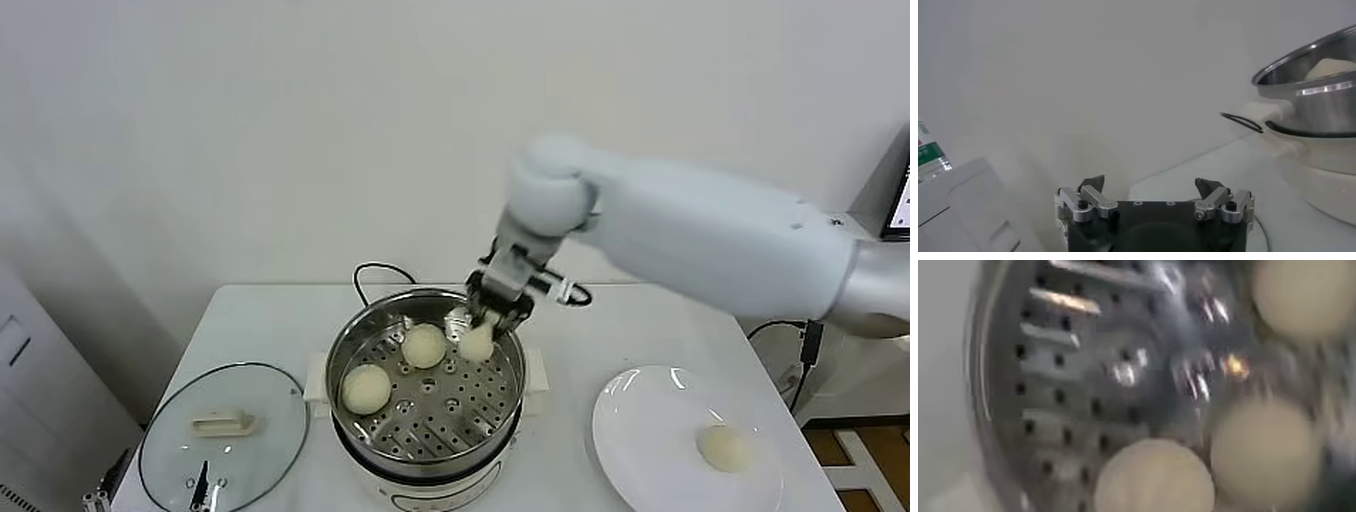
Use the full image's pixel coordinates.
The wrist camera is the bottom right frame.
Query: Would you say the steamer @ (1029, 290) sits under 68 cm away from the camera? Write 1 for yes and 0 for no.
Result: 1
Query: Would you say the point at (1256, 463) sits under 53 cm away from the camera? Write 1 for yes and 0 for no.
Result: 1
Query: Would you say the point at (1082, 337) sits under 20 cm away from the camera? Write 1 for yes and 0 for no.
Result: 0
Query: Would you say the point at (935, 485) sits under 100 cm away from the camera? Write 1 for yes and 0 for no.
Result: 1
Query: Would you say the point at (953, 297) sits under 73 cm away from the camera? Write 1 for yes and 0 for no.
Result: 1
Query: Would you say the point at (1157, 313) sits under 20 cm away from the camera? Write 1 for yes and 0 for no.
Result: 0
